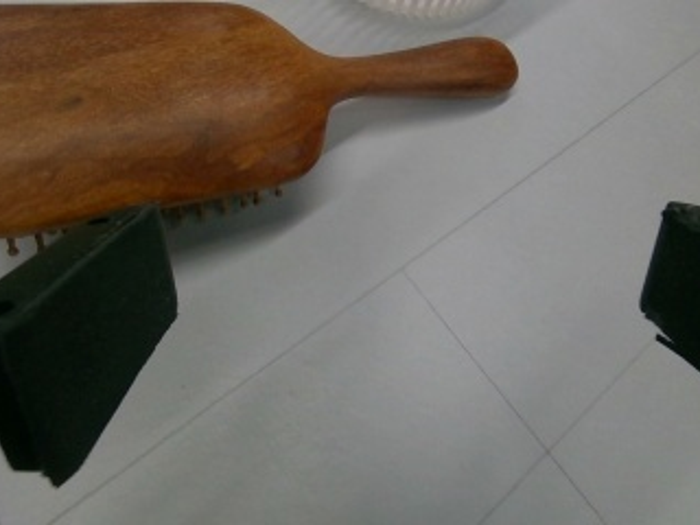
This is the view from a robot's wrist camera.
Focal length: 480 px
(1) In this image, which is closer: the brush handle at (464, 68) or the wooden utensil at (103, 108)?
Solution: the wooden utensil
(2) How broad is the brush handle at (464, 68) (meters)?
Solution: 0.022 meters
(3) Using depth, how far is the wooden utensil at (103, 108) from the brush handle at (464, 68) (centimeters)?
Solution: 14.8 centimeters
